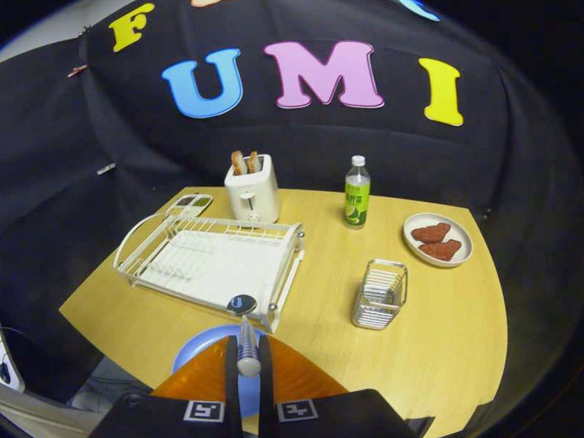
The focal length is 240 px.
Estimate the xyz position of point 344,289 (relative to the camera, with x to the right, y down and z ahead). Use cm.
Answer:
(11.3, 16.3, 46.1)

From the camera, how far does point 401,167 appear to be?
774 mm

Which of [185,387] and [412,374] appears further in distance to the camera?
[412,374]

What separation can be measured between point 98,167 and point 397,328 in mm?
1281

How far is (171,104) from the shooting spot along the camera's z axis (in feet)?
2.434

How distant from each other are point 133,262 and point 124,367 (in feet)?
1.165

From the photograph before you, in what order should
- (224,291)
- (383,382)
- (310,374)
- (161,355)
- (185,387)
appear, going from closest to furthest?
(185,387)
(310,374)
(383,382)
(161,355)
(224,291)

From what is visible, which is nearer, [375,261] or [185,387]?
[185,387]

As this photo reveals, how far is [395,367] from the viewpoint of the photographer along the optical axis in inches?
11.56

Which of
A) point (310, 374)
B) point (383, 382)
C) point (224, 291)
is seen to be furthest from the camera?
point (224, 291)

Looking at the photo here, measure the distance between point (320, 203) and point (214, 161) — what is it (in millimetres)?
477

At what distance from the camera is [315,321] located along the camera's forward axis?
39.8 cm

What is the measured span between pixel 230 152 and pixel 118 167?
58.1 centimetres

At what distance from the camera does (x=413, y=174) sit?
0.779 meters

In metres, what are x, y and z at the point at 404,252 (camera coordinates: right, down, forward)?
(0.284, 0.085, 0.539)

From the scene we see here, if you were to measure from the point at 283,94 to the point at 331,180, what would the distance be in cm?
38.9

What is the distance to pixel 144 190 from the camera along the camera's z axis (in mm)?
976

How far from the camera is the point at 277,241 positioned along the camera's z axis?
23.33 inches

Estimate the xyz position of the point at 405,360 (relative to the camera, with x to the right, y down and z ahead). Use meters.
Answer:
(0.211, 0.264, 0.302)

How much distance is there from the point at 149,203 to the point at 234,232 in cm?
65.9

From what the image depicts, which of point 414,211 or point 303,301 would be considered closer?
point 303,301

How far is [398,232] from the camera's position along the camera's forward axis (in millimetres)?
602

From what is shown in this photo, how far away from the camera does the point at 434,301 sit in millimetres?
402
